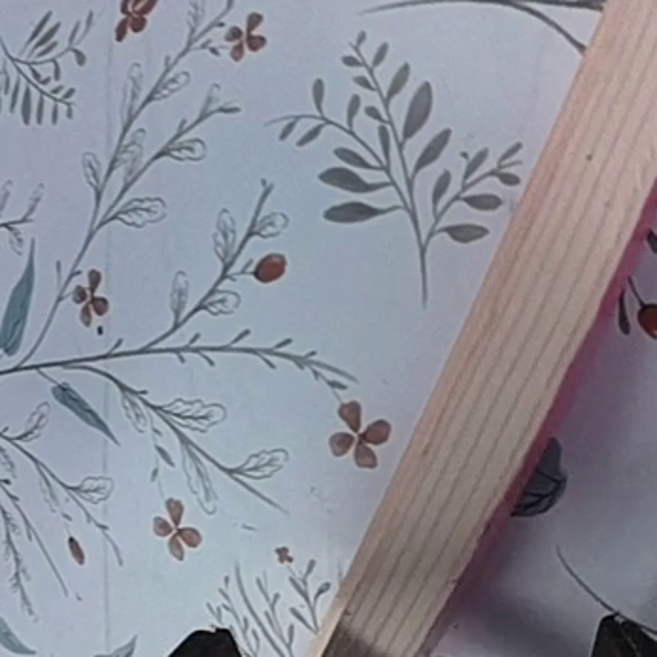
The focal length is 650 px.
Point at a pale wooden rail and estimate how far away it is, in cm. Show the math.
Pixel: (608, 151)
Edges: (469, 320), (569, 366)
Span in the image = sqrt((569 - 469)^2 + (366 - 320)^2) = 110 px
Physical span: about 1.6 cm
Depth = focal length * physical span / span in the image = 650 * 1.6 / 110 = 9.5 cm
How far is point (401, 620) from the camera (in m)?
0.102
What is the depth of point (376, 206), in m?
0.120
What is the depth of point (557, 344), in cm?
9.3
